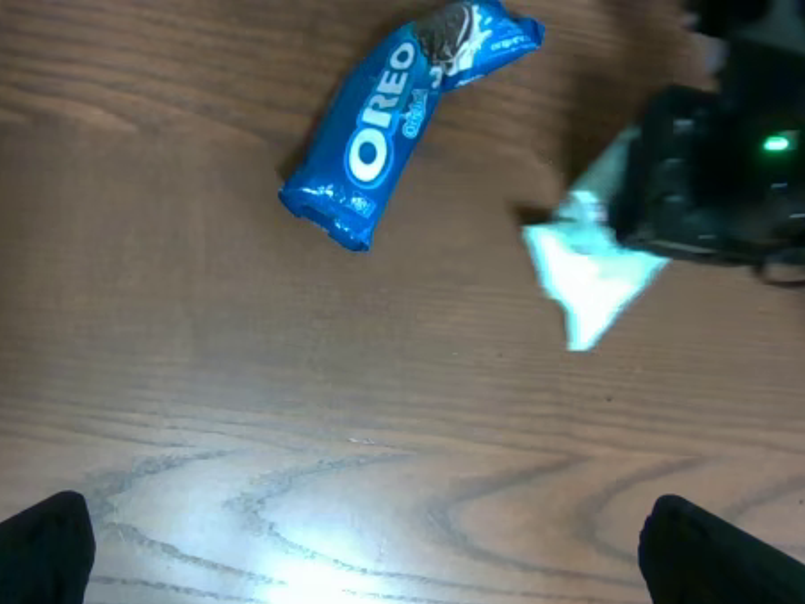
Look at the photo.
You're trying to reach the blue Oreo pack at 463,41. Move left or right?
Right, that's it.
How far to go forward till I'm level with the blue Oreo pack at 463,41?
Something like 28.2 cm.
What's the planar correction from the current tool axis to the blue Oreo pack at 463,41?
Move 5.5 cm right and 7.1 cm up.
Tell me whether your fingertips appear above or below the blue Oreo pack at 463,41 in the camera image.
In the camera image, the fingertips are below the blue Oreo pack at 463,41.
